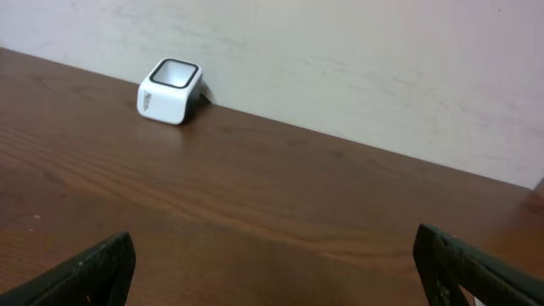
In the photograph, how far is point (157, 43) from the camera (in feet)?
1.90

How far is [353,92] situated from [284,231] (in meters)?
0.35

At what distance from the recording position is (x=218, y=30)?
1.811ft

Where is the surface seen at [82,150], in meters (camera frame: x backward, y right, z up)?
(-0.380, -0.259, 0.003)

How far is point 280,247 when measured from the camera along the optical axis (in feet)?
1.03

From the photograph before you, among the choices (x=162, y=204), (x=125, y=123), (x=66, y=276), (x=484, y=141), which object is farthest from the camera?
(x=484, y=141)

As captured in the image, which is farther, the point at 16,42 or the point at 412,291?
the point at 16,42

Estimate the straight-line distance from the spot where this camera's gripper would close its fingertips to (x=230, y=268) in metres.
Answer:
0.20

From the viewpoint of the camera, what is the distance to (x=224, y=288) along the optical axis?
0.26m

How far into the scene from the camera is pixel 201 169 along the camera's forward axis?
406 mm

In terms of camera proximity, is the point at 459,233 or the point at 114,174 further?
the point at 459,233

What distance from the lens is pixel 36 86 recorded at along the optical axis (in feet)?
1.66

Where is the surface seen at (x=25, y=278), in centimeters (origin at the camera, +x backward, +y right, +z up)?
(-22.8, -20.3, -10.5)

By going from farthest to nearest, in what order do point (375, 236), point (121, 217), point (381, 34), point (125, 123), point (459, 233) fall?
point (381, 34) → point (125, 123) → point (459, 233) → point (375, 236) → point (121, 217)

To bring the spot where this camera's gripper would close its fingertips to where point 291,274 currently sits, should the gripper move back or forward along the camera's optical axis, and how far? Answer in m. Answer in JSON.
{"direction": "forward", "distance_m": 0.192}

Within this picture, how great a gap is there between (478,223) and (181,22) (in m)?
0.65

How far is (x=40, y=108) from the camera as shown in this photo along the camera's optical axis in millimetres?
445

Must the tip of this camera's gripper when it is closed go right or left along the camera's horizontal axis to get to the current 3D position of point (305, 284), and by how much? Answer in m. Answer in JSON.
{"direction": "right", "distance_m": 0.037}

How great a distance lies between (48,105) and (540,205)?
93.5 cm

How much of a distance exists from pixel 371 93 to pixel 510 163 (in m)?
0.34

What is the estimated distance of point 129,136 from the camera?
43.4 centimetres

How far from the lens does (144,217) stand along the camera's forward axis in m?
0.31

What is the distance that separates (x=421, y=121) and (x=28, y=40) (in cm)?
88.2

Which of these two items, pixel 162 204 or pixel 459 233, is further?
pixel 459 233

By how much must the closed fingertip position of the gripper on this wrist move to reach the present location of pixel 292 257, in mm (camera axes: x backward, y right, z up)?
(-213, 26, -83)

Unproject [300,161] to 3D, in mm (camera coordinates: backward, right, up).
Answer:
(-489, 55, -16)

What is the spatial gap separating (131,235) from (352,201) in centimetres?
30.2
